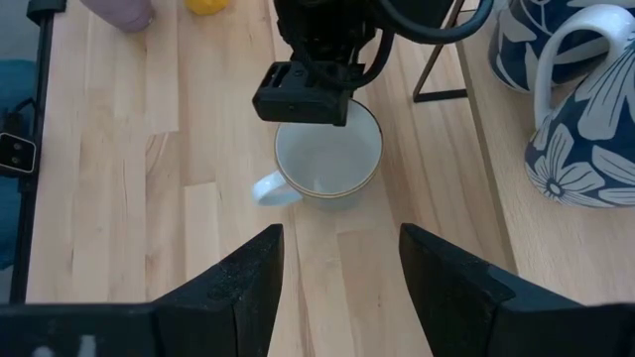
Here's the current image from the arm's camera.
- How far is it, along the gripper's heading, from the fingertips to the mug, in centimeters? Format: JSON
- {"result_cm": 16.4}
